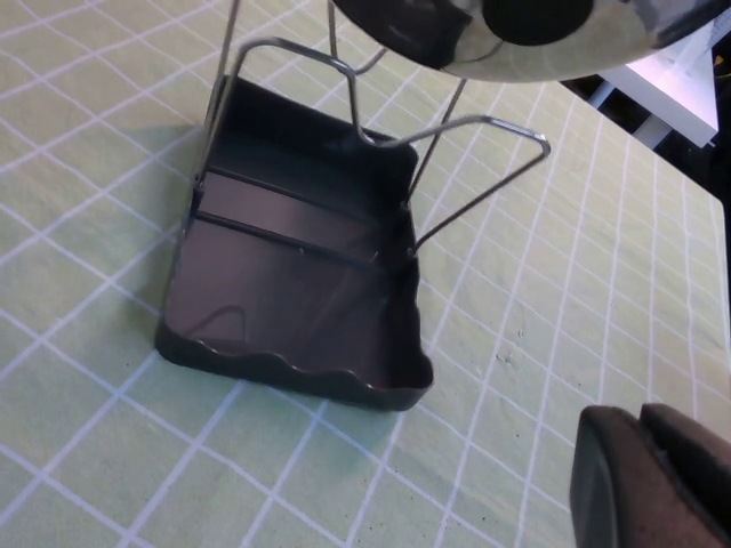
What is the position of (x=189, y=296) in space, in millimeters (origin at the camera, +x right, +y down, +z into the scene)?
(-92, 7, 369)

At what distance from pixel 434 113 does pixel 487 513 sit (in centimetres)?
40.0

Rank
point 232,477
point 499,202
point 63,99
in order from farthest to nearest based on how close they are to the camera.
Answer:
point 499,202, point 63,99, point 232,477

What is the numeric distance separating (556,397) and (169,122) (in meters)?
0.312

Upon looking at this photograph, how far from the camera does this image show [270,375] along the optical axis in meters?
0.343

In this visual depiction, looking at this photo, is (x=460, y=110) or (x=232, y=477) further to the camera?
(x=460, y=110)

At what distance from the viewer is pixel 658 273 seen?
62.9 cm

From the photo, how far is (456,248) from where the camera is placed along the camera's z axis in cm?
50.7

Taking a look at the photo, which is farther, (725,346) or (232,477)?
(725,346)

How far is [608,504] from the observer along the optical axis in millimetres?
90

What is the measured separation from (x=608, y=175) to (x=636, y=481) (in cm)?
69.6

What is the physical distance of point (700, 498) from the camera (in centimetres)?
8.7

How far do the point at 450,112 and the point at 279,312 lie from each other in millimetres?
337

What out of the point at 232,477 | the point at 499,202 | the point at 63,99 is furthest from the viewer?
the point at 499,202

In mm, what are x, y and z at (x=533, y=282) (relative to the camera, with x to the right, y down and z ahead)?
(131, 0, 523)

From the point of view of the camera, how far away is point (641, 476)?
87 millimetres

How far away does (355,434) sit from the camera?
1.160ft

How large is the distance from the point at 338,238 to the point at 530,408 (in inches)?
6.45

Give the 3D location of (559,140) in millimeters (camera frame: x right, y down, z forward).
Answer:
(209, -151, 733)

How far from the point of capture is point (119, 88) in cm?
46.3

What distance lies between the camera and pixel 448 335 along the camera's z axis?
437mm

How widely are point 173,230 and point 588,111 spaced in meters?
0.607
